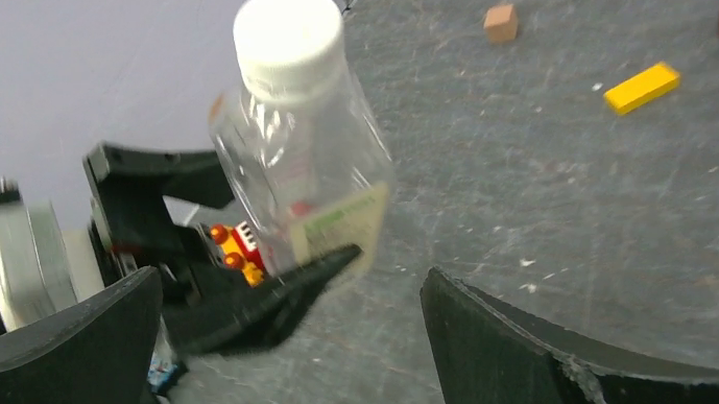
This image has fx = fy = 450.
Relative to the gripper, how far over to the left or right is the yellow block near (656,80), in centimeters?
Answer: Right by 32.7 centimetres.
Determine if the end effector, advanced 5 centimetres along its pointing direction, would still be short of the white cap near (287,21). Answer yes or no.
Answer: Yes.
how far do I still have to push forward to be even with the yellow block near (656,80)
Measure in centimeters.
Answer: 27.4 centimetres.
